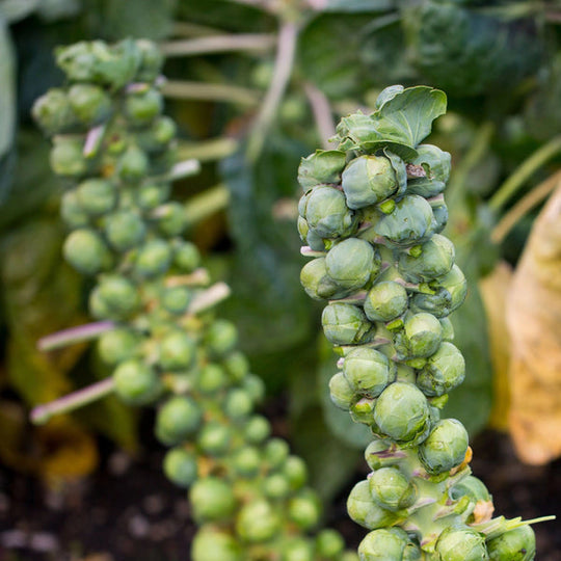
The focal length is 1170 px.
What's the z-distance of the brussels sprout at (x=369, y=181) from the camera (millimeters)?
619 mm
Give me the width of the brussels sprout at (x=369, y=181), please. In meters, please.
0.035 m
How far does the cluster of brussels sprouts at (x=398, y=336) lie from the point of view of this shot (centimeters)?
65.2 cm
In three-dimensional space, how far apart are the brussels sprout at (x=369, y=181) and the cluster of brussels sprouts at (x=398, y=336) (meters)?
0.091 m
